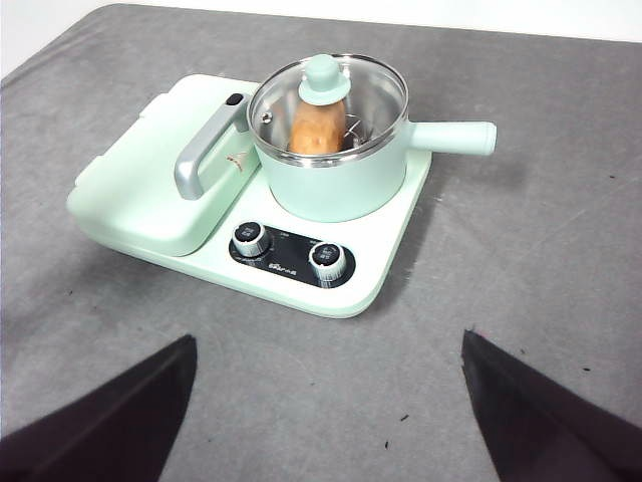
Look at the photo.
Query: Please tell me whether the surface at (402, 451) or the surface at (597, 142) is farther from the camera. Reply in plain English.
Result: The surface at (597, 142) sits farther back.
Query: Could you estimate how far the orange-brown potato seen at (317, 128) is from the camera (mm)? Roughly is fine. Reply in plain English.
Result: About 430mm from the camera.
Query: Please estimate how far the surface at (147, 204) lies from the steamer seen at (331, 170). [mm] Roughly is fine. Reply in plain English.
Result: Around 201mm.
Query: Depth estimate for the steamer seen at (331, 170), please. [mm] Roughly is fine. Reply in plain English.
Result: 403mm from the camera.
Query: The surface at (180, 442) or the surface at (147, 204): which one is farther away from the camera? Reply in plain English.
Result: The surface at (147, 204), by depth.
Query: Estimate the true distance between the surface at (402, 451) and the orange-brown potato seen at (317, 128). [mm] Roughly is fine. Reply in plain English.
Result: It comes to 296mm.
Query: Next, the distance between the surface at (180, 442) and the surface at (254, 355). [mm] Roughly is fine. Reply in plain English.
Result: roughly 97mm
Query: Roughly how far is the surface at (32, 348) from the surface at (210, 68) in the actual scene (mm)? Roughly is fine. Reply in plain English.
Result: 514mm
